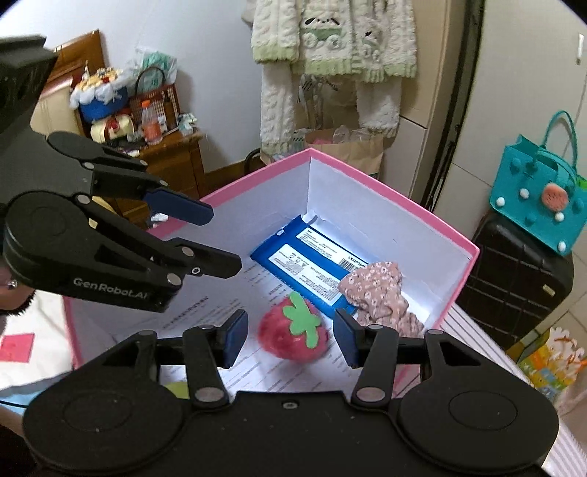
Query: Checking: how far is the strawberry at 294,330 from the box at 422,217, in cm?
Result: 15.3 centimetres
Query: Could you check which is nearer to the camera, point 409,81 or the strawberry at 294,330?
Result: the strawberry at 294,330
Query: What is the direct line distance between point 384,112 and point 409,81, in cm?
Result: 17.7 centimetres
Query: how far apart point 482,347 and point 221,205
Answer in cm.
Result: 32.0 centimetres
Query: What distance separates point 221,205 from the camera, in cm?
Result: 24.7 centimetres
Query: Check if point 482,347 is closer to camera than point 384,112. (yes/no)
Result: yes
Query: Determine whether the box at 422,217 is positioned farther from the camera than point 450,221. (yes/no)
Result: no
